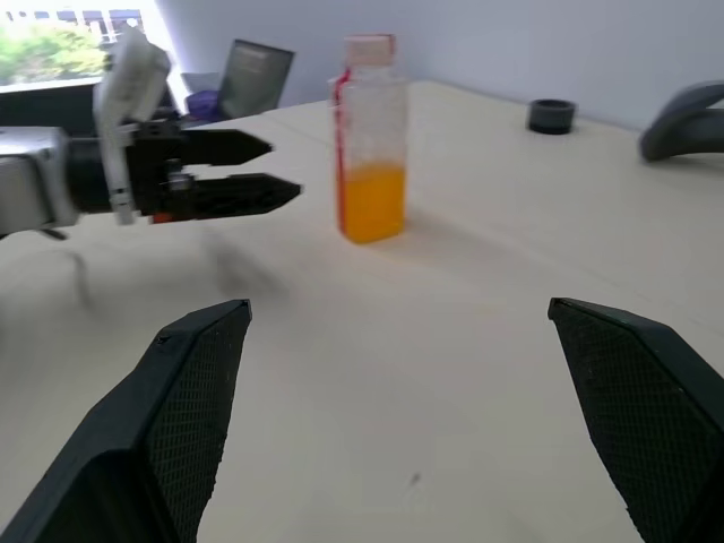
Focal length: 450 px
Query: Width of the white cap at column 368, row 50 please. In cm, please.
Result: Probably around 2.1 centimeters.
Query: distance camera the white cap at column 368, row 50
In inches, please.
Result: Approximately 12.1 inches.
